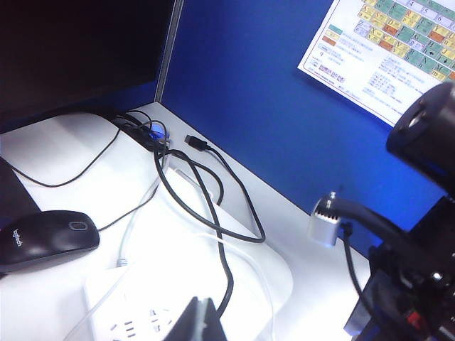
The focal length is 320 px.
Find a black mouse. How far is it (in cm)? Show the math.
Position in the image: (50, 238)
Endpoints: (37, 212), (53, 266)
Apparent size = sqrt((53 - 37)**2 + (266 - 212)**2) = 56 px
Actual size ~ 6.3 cm
Distance = focal length * actual size / apparent size = 320 * 6.3 / 56 = 36.0 cm
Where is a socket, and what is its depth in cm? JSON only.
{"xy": [136, 315], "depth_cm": 33.2}
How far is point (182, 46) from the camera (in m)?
0.639
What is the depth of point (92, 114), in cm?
56.6
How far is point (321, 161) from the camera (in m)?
0.581
